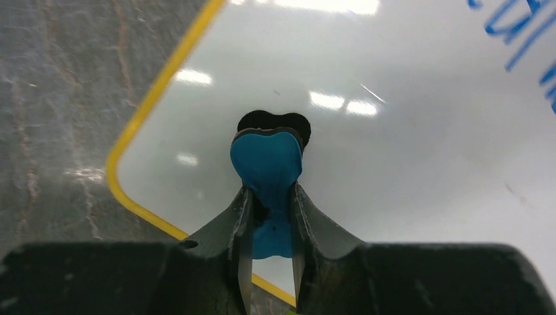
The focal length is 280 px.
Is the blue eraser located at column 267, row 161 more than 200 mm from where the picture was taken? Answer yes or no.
no
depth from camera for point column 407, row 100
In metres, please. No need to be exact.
0.14
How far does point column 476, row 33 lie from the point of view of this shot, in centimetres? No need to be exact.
13
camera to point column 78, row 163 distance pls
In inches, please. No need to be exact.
7
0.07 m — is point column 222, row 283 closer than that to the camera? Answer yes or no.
yes
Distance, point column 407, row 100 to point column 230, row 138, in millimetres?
91
